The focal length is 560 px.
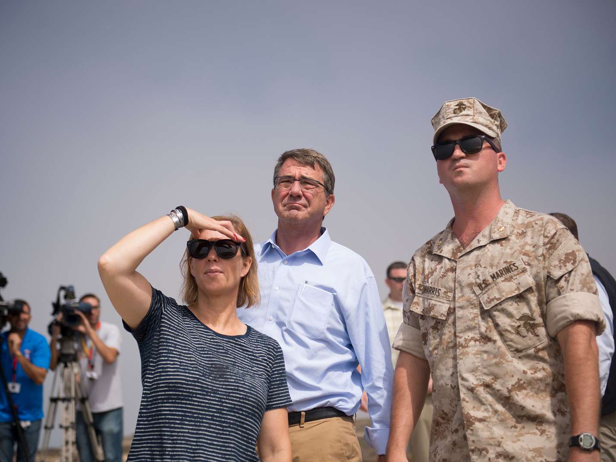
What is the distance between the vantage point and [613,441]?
3338 mm

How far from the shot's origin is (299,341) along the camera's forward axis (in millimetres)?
2800

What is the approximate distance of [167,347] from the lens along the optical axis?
2.17 meters

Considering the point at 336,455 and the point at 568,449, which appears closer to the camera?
the point at 568,449

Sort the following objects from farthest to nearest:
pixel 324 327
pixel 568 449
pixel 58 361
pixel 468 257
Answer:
pixel 58 361
pixel 324 327
pixel 468 257
pixel 568 449

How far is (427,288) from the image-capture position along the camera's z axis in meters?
2.42

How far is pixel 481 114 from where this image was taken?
236 centimetres

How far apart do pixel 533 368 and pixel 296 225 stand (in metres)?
1.45

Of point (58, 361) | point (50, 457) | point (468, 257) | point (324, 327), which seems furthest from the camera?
point (50, 457)

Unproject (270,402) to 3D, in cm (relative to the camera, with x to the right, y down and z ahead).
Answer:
(-15, 71, 232)

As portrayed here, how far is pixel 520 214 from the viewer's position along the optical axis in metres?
2.31

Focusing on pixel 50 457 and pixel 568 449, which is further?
pixel 50 457

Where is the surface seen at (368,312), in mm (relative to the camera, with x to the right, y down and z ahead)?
(315, 426, 2944)

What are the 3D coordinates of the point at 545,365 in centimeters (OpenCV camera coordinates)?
(86, 49, 205)

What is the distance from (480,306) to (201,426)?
1161 mm

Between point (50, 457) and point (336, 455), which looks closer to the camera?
point (336, 455)

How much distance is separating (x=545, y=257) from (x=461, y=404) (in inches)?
25.3

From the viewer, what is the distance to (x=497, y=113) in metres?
2.42

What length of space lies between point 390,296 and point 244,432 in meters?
4.29

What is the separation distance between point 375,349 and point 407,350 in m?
0.37

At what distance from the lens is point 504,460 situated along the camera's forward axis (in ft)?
6.57

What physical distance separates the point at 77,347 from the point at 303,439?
4.54 metres

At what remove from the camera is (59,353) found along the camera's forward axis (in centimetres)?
604
